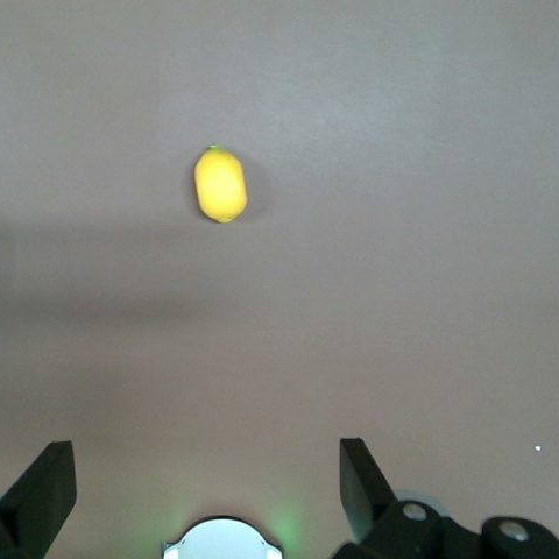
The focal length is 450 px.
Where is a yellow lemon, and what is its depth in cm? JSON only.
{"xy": [218, 174], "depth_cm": 50.7}
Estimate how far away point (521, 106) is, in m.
0.547
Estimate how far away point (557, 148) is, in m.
0.560
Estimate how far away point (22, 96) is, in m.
0.542
